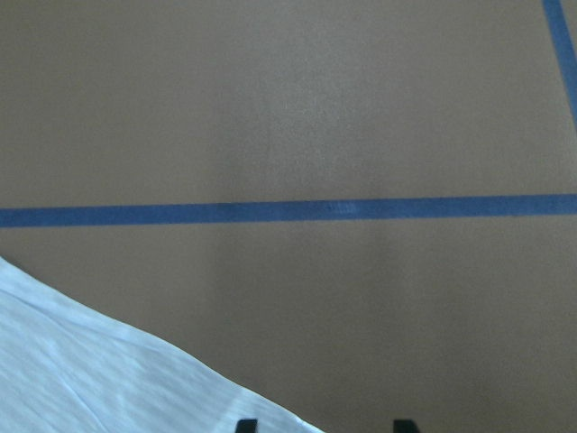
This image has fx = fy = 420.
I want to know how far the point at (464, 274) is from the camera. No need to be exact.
about 19 centimetres
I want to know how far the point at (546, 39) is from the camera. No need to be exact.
about 22 centimetres
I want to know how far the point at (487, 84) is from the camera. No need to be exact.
about 22 centimetres
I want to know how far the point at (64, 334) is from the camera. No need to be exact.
about 18 centimetres
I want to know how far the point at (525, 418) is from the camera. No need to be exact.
about 17 centimetres
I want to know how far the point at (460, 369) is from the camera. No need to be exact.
about 17 centimetres
